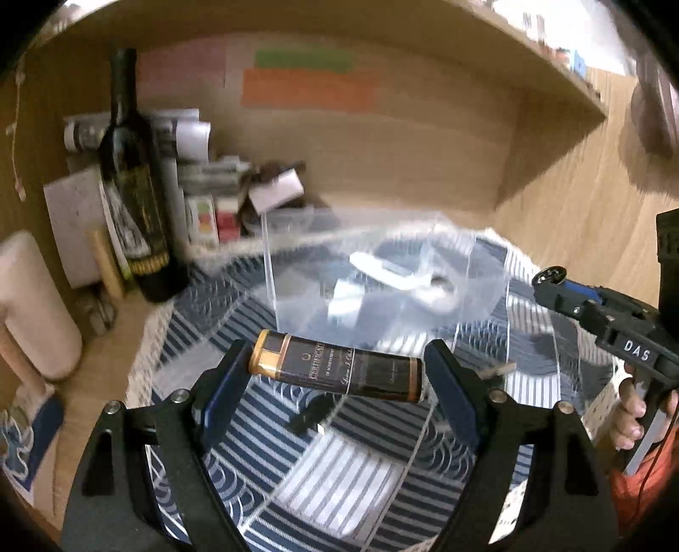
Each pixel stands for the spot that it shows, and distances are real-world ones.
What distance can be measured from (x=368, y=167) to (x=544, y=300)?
0.343 m

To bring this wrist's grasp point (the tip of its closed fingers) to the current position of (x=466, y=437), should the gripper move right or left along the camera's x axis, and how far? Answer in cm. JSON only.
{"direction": "right", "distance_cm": 4.0}

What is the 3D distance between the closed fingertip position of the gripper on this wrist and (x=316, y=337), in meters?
0.092

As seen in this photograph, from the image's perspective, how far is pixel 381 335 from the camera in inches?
9.61

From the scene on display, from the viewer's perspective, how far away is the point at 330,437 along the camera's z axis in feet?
0.560

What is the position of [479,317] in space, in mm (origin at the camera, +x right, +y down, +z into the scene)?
(172, 53, 286)

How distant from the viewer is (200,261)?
30.8 centimetres

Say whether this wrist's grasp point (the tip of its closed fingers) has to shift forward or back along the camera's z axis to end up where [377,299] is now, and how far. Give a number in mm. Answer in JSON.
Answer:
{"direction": "forward", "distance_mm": 75}

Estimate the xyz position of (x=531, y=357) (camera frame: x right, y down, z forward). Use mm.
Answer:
(234, 102, 244)

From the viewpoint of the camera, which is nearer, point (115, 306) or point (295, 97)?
point (115, 306)

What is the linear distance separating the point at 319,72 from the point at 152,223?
0.305 m

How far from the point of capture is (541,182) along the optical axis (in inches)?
14.09

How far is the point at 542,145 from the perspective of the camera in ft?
1.095

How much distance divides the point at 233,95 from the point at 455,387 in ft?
1.368

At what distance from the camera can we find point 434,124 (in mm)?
377

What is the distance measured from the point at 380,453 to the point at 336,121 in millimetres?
418

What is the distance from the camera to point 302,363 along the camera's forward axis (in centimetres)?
10.9

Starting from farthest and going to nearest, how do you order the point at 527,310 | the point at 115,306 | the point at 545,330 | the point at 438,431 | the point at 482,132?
the point at 482,132 → the point at 527,310 → the point at 545,330 → the point at 115,306 → the point at 438,431

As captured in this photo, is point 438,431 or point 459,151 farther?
point 459,151

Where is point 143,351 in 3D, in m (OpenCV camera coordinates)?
(-0.195, 0.076, 0.198)

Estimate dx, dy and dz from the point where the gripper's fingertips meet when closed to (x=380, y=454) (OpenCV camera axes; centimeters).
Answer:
(3.1, 10.1, 3.1)

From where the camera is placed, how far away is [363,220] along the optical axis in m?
0.347

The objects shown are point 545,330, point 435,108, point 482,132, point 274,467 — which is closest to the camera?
point 274,467

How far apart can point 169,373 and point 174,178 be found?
20.2 cm

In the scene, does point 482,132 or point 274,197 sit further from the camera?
point 482,132

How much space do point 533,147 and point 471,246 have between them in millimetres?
302

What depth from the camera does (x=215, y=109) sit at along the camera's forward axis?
0.297m
